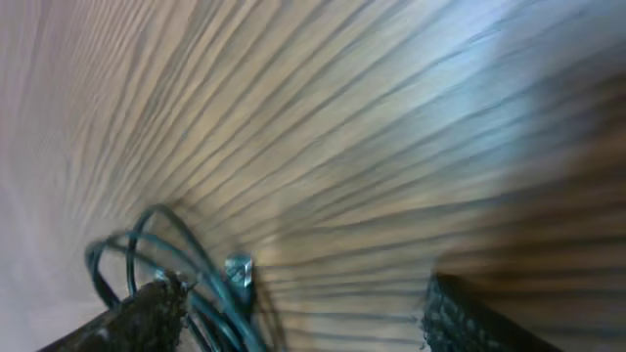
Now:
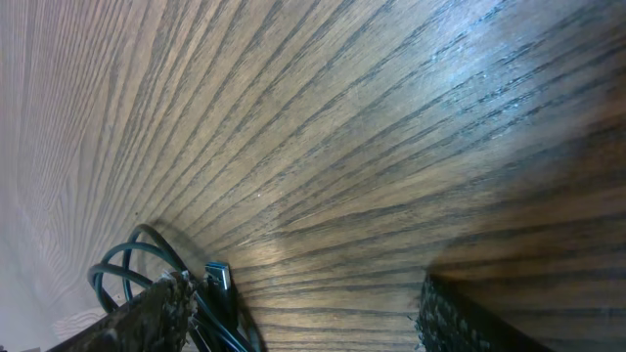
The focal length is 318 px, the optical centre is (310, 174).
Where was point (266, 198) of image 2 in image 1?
[304, 188]
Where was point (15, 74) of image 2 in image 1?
[22, 46]
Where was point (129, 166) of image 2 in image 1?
[144, 148]
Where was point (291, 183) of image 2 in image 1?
[338, 173]
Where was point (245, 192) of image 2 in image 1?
[279, 180]
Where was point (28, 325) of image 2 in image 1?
[2, 312]
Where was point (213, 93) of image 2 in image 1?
[256, 72]
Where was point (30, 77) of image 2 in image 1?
[40, 49]
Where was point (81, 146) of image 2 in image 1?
[90, 124]
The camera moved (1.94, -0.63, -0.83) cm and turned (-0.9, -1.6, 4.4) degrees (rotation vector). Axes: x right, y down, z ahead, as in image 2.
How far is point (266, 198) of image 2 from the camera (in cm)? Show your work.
Match in image 1: (304, 188)
Lens distortion: small
Corrected for the turn = (304, 188) rotated by (0.9, 1.6, -4.4) degrees = (314, 183)
Parallax in x = 314 - 266 = 48 px
Pixels from centre = 314 - 310 = 4 px
Depth = (focal length * move right - pixels from centre * move ahead) / parallax = (318 * 1.94 - 4 * (-0.83)) / 48 = (616.92 - (-3.32)) / 48 = 620.24 / 48 = 12.9 cm
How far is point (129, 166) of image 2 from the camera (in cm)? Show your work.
Match in image 1: (144, 148)
Lens distortion: small
Corrected for the turn = (144, 148) rotated by (0.9, 1.6, -4.4) degrees = (153, 156)
Parallax in x = 153 - 129 = 24 px
Pixels from centre = 153 - 310 = -157 px
Depth = (focal length * move right - pixels from centre * move ahead) / parallax = (318 * 1.94 - (-157) * (-0.83)) / 24 = (616.92 - 130.31) / 24 = 486.61 / 24 = 20.3 cm
